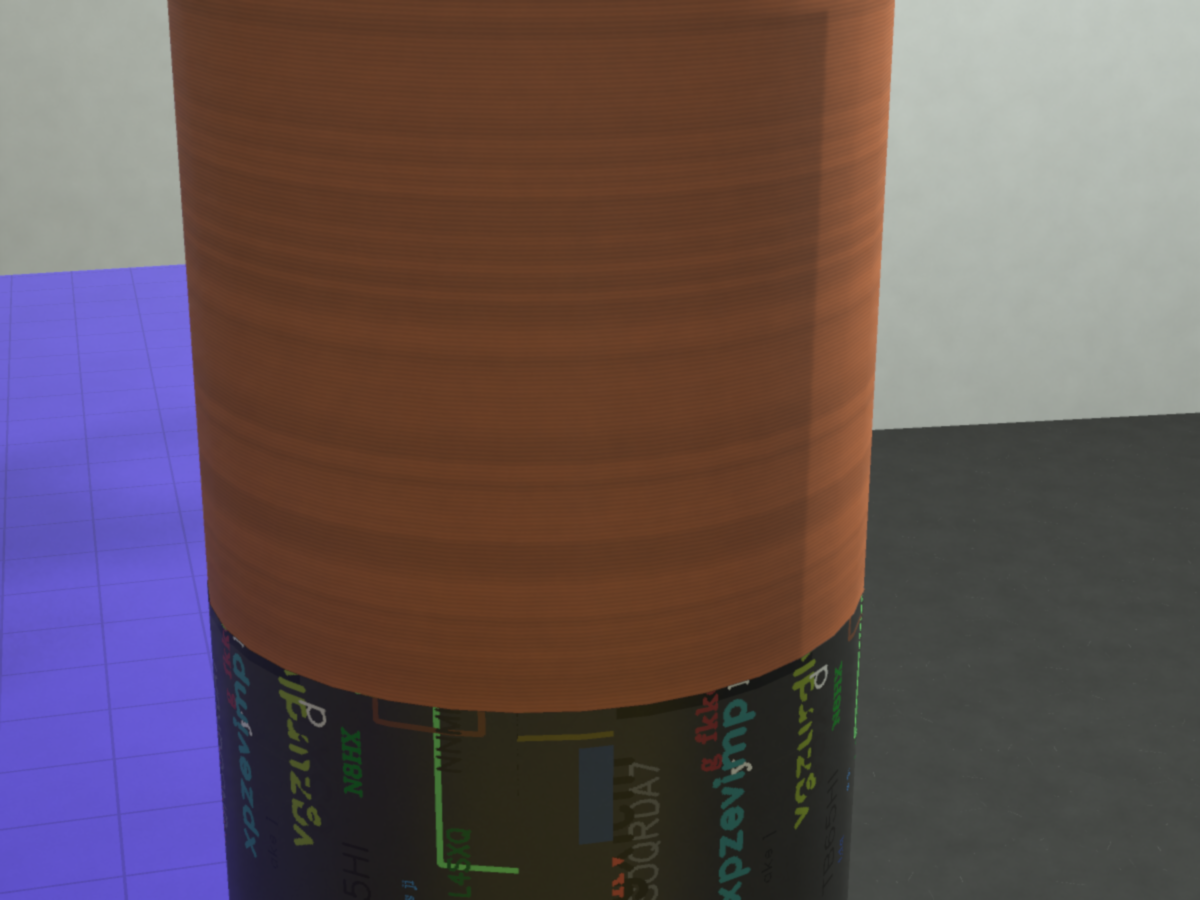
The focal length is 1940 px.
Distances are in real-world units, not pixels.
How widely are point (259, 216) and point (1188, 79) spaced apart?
3.148 metres

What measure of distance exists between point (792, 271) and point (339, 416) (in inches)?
2.09

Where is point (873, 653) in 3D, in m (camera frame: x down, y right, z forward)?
(0.256, 0.344, 2.441)

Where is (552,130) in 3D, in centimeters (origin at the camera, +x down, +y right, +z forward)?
(-3.3, -0.5, 20.0)

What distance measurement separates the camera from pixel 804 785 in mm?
243

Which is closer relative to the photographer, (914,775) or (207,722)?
(207,722)

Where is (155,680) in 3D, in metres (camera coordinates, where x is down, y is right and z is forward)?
(0.068, -0.132, 0.576)

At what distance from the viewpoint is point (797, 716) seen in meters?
0.238

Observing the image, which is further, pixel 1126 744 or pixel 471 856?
pixel 1126 744

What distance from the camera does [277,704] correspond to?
235 millimetres

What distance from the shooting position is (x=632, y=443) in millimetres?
213

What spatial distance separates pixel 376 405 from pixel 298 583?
2.7cm

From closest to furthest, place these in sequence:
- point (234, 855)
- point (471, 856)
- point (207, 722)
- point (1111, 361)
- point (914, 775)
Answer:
point (471, 856) < point (234, 855) < point (207, 722) < point (914, 775) < point (1111, 361)

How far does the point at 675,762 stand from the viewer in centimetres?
22.8

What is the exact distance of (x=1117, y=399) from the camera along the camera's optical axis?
331.7cm

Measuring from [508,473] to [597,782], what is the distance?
4.0 centimetres

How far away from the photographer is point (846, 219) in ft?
0.731

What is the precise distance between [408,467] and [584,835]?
0.049 meters

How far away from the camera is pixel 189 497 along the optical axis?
0.719 meters

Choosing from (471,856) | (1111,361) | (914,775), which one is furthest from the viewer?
(1111,361)

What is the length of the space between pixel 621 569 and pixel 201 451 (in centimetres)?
5.9

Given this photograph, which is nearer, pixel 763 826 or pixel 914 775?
pixel 763 826

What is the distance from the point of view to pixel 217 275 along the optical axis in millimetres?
224
